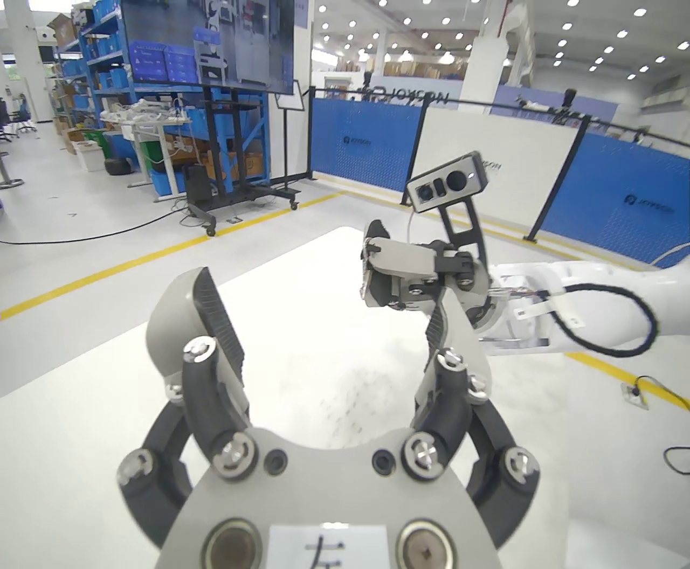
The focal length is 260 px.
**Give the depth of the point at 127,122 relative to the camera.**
The camera is 215.7 centimetres from the point at 127,122.

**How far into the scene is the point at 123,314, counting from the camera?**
The depth is 131.5 centimetres.

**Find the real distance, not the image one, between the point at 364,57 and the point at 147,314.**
roughly 718.3 centimetres

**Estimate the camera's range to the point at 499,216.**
About 284.2 centimetres from the camera.

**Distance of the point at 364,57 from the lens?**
The point at 364,57 sits about 573.5 centimetres away.

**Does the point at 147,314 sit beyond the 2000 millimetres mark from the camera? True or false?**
False

